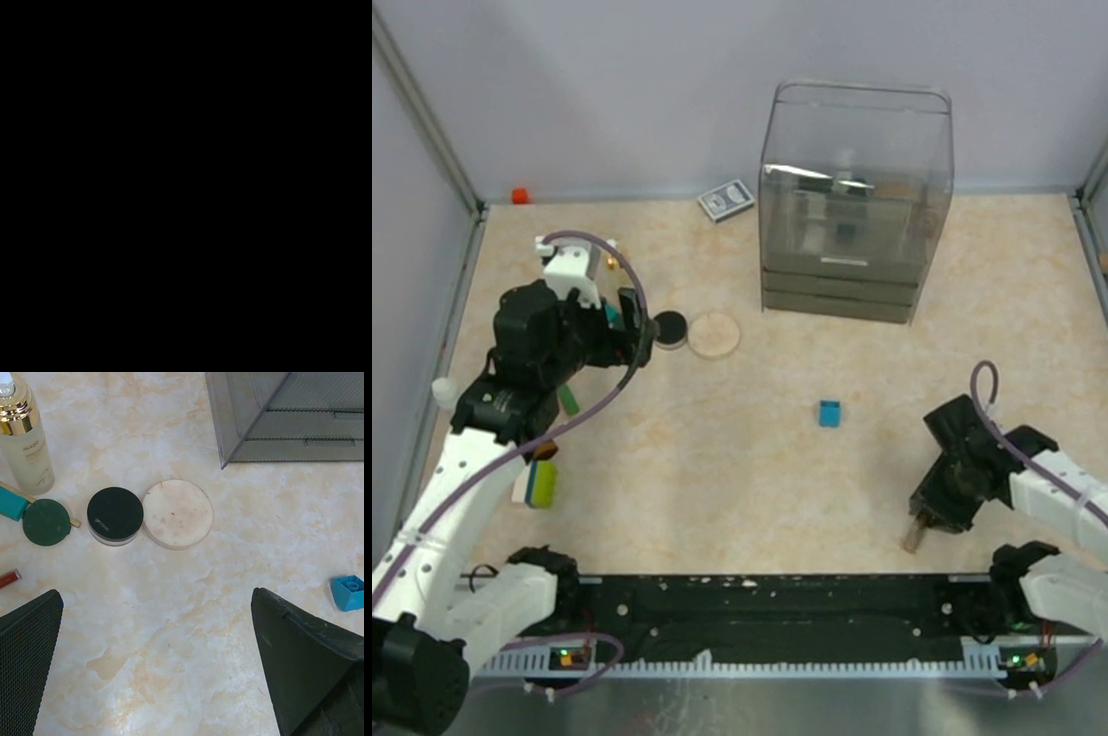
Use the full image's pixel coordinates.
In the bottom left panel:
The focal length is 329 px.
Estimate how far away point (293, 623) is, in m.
0.103
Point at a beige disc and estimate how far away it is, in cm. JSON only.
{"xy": [178, 513], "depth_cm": 38.9}
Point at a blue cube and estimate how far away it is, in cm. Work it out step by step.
Location: (352, 592)
Endpoints: (349, 575), (355, 609)
Size in pixels = sqrt((355 - 349)^2 + (609 - 575)^2) = 35 px
Actual size ≈ 4.3 cm
Distance from the camera = focal length * actual size / size in pixels = 329 * 4.3 / 35 = 40.4 cm
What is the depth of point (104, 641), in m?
0.348
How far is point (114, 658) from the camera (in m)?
0.345
